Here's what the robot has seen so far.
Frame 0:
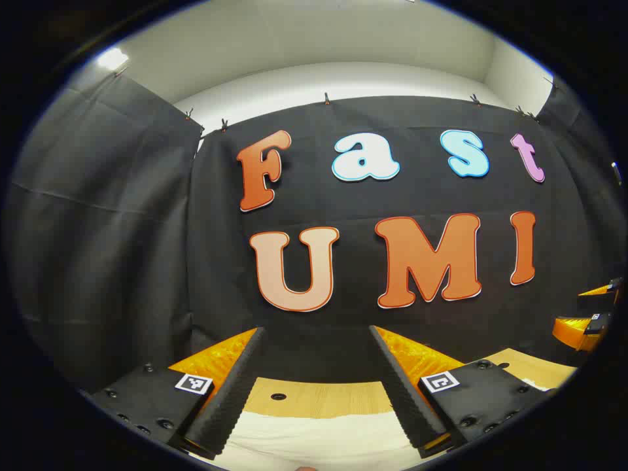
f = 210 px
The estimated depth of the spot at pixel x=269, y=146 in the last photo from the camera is 73.7cm.
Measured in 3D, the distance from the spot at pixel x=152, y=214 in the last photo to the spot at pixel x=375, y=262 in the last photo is 72.8cm.
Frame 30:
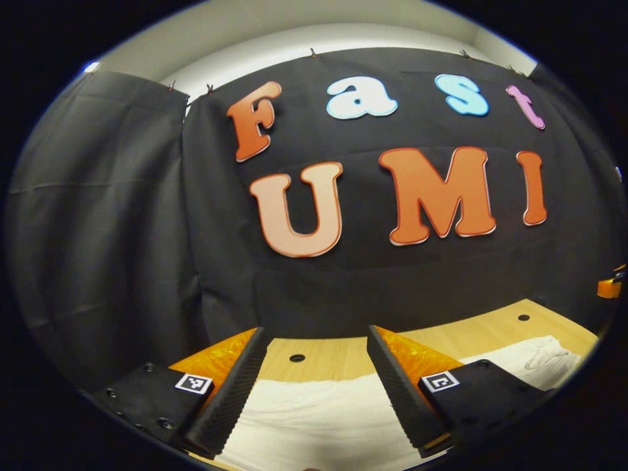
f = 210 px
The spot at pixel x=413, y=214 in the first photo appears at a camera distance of 58.4cm.
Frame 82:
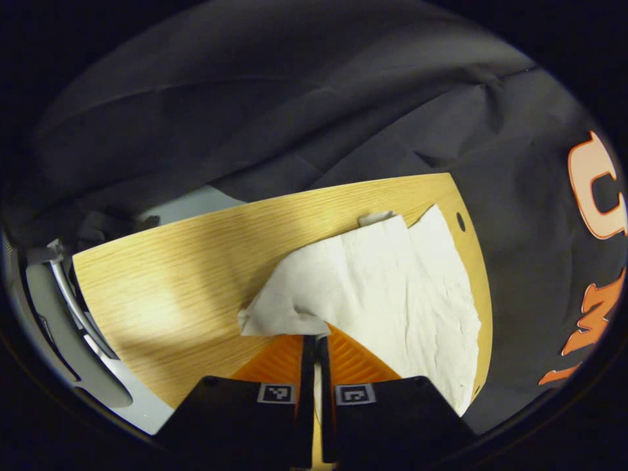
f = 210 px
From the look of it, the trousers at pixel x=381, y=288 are 17.9cm from the camera.
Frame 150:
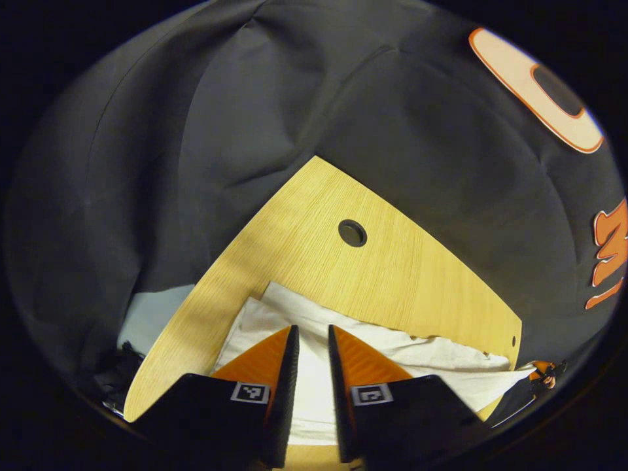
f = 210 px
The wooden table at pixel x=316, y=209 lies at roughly 35.2cm from the camera.
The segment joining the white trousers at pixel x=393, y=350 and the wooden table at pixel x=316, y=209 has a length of 28.6cm.
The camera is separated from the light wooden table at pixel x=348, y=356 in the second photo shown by 55.4cm.
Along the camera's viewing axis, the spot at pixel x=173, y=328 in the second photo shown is 51.3cm out.
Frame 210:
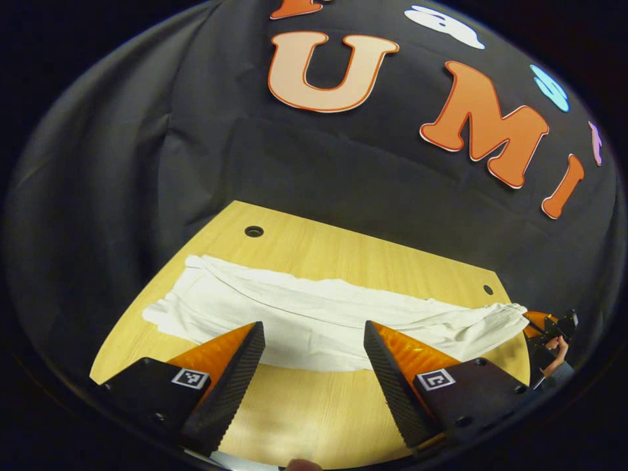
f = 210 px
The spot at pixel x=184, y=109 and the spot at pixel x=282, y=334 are 70.2cm apart.
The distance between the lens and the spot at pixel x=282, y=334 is 33.9cm.
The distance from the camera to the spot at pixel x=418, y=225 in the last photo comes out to 61.9cm.
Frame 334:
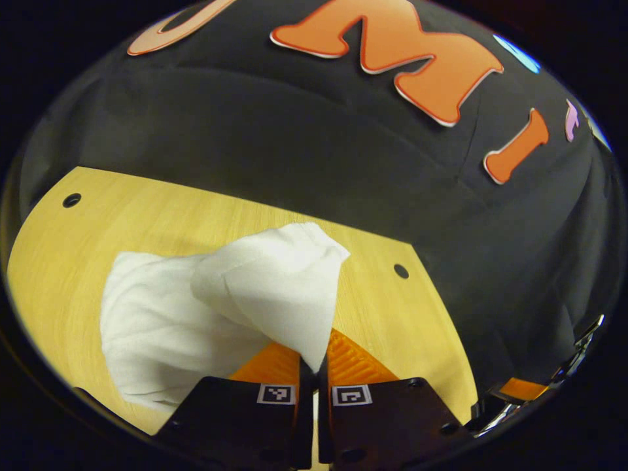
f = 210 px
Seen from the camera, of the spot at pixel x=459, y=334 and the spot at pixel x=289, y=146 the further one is the spot at pixel x=459, y=334.
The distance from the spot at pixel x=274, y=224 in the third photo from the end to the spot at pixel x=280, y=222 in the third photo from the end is 1.1cm.
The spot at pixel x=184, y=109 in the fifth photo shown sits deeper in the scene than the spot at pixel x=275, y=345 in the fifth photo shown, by 9.6cm.
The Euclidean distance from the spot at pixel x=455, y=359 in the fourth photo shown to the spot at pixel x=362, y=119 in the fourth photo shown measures 55.8cm.
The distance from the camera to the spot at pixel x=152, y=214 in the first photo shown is 53.8cm.
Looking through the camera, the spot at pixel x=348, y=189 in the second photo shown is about 56.2cm away.
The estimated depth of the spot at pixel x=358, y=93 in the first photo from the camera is 80.7cm.
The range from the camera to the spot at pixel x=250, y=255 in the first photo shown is 71.0cm.
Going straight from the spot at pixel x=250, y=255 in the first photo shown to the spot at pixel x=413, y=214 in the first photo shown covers 56.0cm.
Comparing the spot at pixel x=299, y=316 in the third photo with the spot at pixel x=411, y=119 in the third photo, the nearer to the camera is the spot at pixel x=299, y=316 in the third photo.
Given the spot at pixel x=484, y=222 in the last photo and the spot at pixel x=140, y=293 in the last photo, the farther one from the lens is the spot at pixel x=484, y=222 in the last photo.
